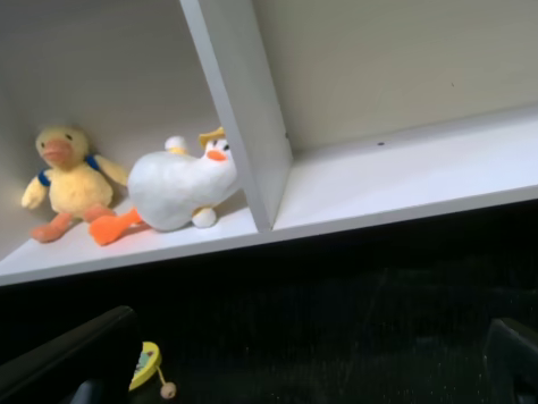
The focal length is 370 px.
the duck located at (73, 182) left or right of hand	left
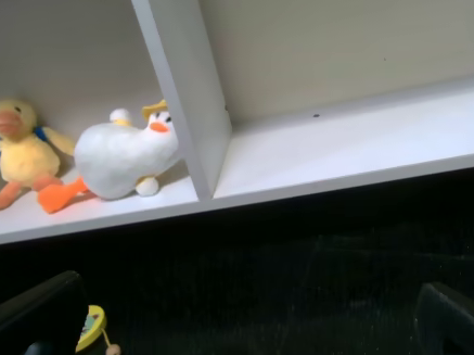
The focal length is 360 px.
the plush duck located at (22, 151) left or right of hand	left
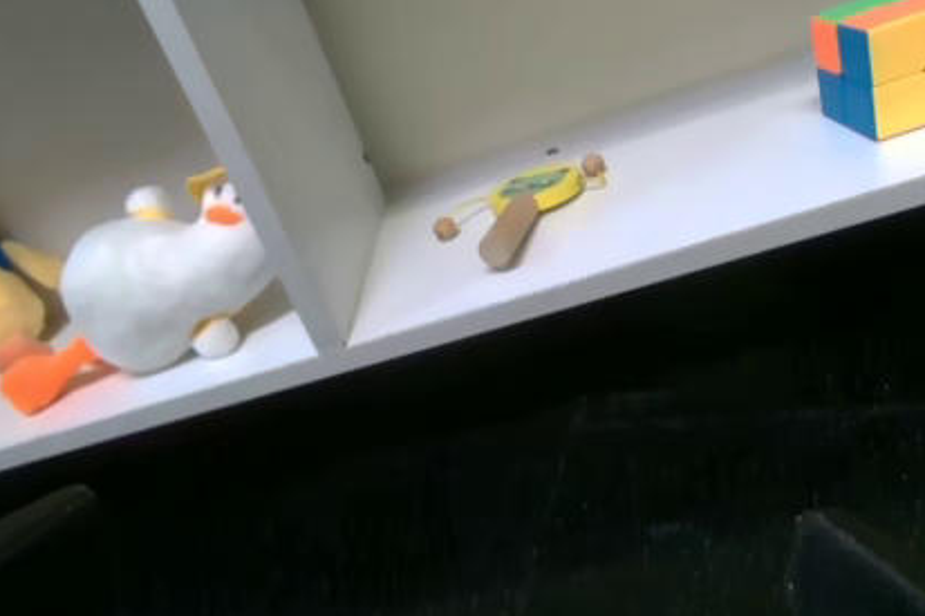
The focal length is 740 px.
the small two-by-two puzzle cube left or right of hand	right
